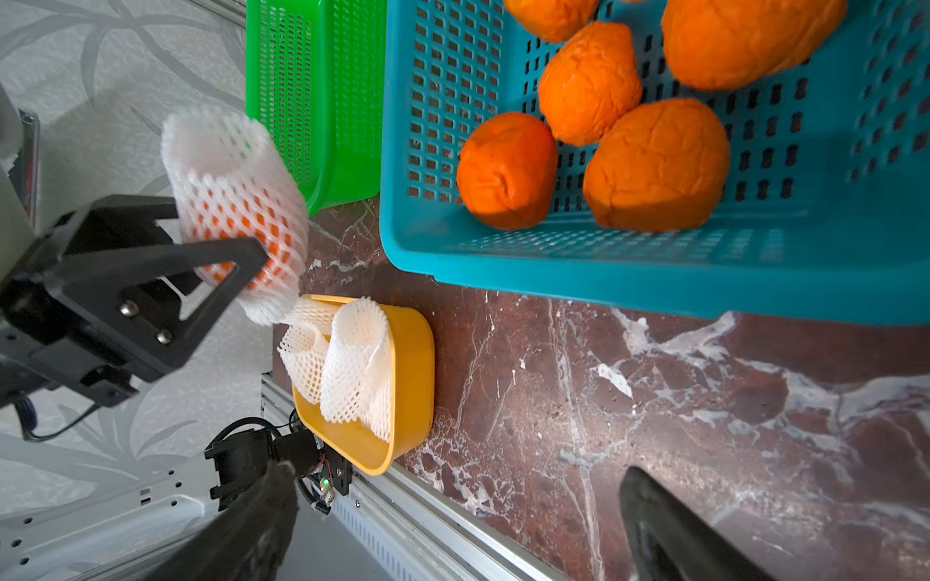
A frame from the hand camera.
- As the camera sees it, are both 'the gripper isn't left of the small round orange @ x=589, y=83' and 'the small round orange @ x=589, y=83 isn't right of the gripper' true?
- No
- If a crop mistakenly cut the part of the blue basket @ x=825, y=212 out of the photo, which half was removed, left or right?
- Right
